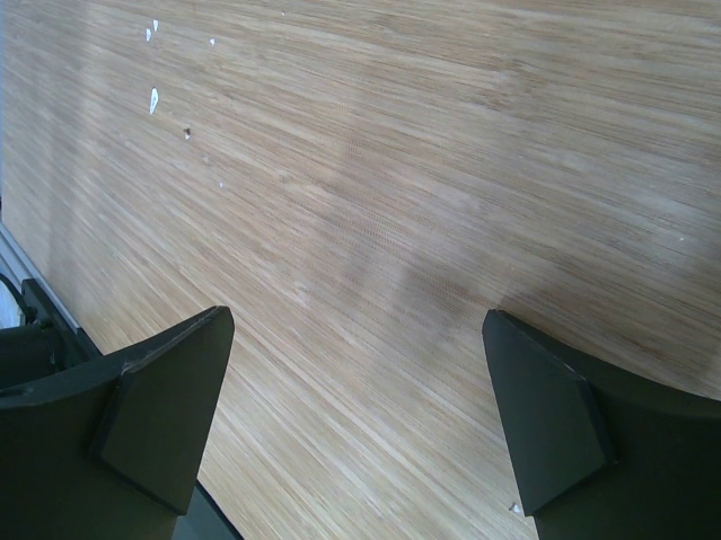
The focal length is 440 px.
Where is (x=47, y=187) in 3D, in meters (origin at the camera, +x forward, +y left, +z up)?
(0.427, 0.304, 0.080)

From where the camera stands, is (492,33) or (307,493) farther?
(307,493)

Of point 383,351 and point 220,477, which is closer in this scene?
point 383,351

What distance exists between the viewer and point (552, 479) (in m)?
0.097

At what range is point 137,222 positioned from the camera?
0.314 m

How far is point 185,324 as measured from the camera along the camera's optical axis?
0.126m

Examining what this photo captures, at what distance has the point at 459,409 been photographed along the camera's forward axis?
16.4cm

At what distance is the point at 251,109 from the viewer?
0.223 meters

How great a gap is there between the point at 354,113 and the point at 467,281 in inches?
3.29

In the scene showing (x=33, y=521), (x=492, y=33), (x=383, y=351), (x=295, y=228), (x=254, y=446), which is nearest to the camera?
(x=33, y=521)

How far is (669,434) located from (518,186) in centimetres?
9.6

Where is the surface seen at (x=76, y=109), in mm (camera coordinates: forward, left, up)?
(365, 237, 133)

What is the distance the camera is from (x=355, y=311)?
0.192 meters

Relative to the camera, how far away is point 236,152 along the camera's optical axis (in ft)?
0.767

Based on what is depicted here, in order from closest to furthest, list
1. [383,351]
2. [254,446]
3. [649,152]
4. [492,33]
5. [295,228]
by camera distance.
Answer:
1. [649,152]
2. [492,33]
3. [383,351]
4. [295,228]
5. [254,446]

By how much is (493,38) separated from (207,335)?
0.130 meters

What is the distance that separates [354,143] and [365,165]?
11 millimetres

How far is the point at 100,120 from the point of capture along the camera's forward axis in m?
0.337

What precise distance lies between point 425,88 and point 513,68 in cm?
3.2

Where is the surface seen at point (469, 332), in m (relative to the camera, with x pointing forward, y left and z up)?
(0.159, -0.039, -0.022)

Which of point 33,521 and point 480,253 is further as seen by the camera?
point 480,253

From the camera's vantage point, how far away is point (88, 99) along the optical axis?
347mm

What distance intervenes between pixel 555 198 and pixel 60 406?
0.438ft
